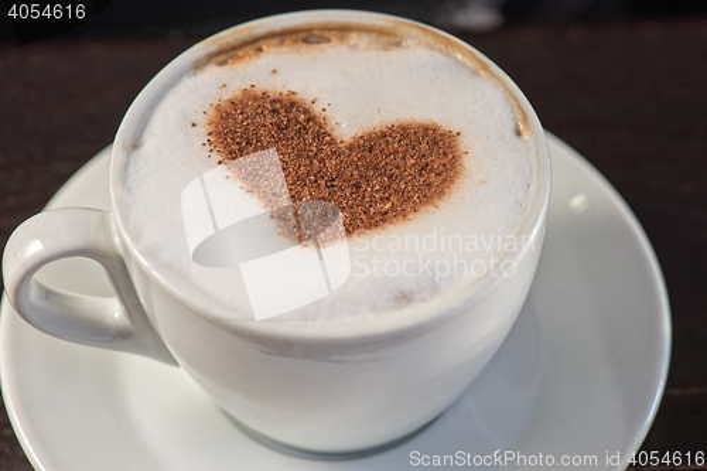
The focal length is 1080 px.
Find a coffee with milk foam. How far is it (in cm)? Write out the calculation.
Position in the image: (345, 112)
Edges: (125, 160), (535, 169)
Size in pixels = sqrt((535 - 125)^2 + (169 - 160)^2) = 410 px
Physical size ≈ 9.2 cm
Distance from the camera = focal length * physical size / size in pixels = 1080 * 9.2 / 410 = 24.2 cm
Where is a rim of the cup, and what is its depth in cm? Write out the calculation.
Position in the image: (334, 324)
Edges: (113, 154), (542, 235)
Size in pixels = sqrt((542 - 113)^2 + (235 - 154)^2) = 437 px
Physical size ≈ 8.6 cm
Distance from the camera = focal length * physical size / size in pixels = 1080 * 8.6 / 437 = 21.3 cm
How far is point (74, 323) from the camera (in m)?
0.24
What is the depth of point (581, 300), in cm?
27.1
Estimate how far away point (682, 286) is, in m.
0.30
